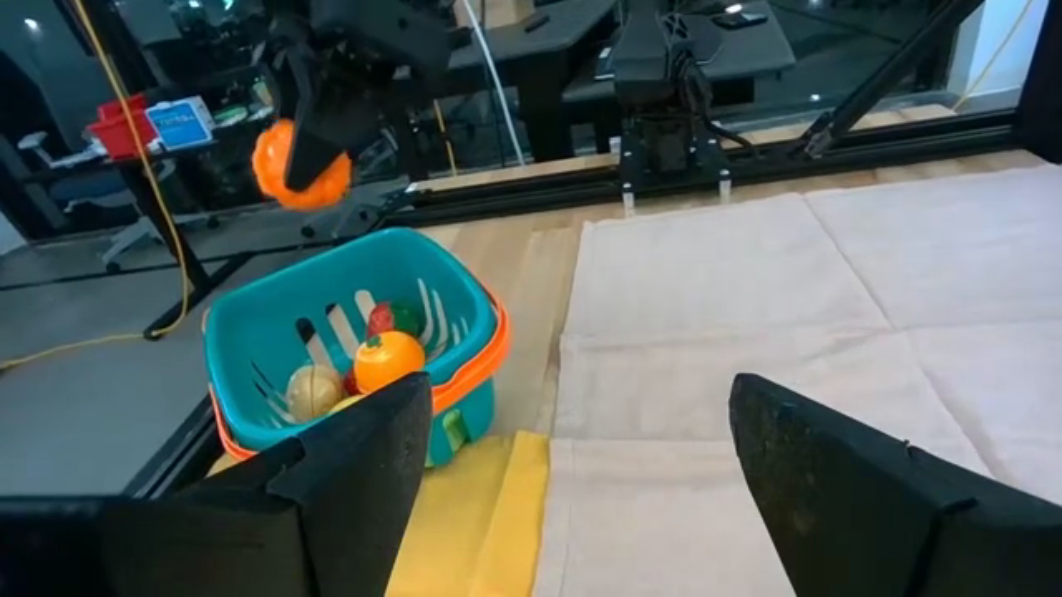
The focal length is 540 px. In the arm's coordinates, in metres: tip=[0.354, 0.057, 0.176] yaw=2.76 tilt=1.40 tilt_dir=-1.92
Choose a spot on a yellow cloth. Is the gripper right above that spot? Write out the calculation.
Yellow cloth: pixel (473, 533)
Going straight down, the gripper lands: below the image
Offset right in the image ≈ -0.082 m
Offset up in the image ≈ 0.110 m
Image right, in the arm's axes = (cos(yaw), sin(yaw)) = (cos(2.76), sin(2.76)) = (-0.928, 0.372)
Image up, in the arm's axes = (-sin(yaw), cos(yaw)) = (-0.372, -0.928)
Move = offset right · image right + offset up · image up = -0.082 · (-0.928, 0.372) + 0.110 · (-0.372, -0.928) = (0.035, -0.133) m
New position = tip + move = (0.354, 0.057) + (0.035, -0.133) = (0.389, -0.076) m
Distance to move = √(0.035² + (-0.133)²) = 0.138 m
Lined up (within 0.02 m)? 0.138 ≥ 0.02, so no
